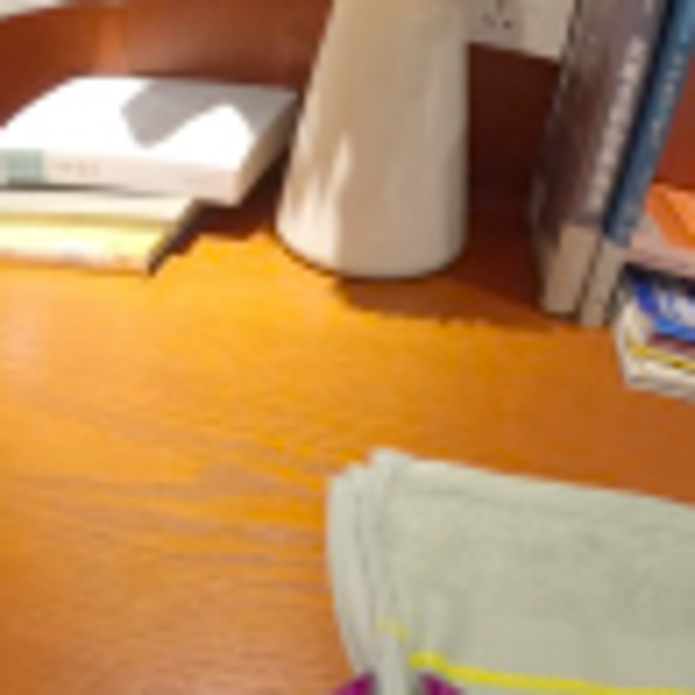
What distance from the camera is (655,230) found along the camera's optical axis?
38.9 centimetres

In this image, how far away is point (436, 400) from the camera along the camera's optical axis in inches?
12.26

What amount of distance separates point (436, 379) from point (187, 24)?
397 millimetres

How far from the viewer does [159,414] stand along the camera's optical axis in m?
0.293

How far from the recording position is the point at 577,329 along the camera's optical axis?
0.372 meters

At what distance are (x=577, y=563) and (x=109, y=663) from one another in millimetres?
187

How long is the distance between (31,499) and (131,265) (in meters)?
0.185

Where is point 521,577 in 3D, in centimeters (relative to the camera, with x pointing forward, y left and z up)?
(22.4, -6.8, -8.9)

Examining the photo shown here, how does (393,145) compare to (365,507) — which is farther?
(393,145)

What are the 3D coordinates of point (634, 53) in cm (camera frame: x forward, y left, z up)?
(27.5, -14.5, 16.2)

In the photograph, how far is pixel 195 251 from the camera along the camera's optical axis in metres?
0.418

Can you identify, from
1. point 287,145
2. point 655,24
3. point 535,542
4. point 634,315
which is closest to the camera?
point 535,542

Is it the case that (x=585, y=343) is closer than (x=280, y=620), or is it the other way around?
(x=280, y=620)

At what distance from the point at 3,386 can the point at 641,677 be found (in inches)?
13.24

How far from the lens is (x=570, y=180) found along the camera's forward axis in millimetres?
361

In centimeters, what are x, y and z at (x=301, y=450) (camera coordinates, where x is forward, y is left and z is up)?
(27.9, 2.1, -4.6)

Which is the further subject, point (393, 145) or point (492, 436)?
point (393, 145)

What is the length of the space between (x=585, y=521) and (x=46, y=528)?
0.232 meters

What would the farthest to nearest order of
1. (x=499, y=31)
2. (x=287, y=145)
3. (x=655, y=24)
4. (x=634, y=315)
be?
1. (x=287, y=145)
2. (x=499, y=31)
3. (x=634, y=315)
4. (x=655, y=24)

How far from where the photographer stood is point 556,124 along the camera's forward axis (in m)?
0.417

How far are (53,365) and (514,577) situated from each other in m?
0.260

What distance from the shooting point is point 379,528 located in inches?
9.19

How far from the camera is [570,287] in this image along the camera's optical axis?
36.8cm
